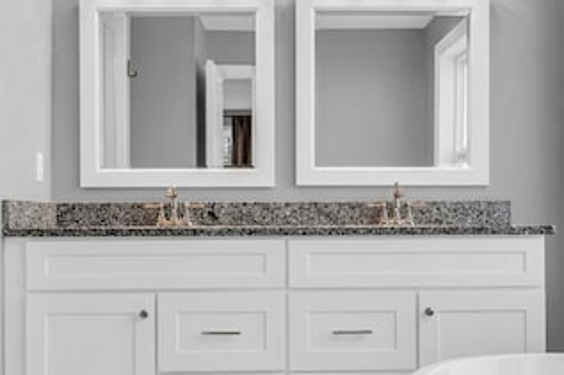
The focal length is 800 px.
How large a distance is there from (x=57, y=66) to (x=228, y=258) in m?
1.20

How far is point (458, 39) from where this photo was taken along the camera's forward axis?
331 cm

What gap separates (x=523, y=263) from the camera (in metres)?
2.73

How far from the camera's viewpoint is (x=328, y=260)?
2.71 m

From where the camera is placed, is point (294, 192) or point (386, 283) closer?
point (386, 283)

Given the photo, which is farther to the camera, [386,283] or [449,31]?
[449,31]

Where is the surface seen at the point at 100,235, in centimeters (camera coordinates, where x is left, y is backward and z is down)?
(61, -271, 16)

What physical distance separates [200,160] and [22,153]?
713 mm

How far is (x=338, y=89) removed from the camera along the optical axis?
3.31 m

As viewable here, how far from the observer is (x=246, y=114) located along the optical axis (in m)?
3.29

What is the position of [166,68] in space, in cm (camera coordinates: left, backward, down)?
(48, -333, -49)

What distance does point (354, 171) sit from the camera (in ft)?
10.7

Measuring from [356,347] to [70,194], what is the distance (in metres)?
1.36

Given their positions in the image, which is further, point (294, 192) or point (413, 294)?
point (294, 192)

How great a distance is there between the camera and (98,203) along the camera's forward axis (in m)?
3.27

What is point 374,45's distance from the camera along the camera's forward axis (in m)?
3.31

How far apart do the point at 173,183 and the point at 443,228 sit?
1.14m

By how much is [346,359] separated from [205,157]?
1071mm

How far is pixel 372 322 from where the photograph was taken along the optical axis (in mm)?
2697

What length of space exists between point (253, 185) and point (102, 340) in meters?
0.93

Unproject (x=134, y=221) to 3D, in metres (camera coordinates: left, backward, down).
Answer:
(0.60, -3.27, 0.14)
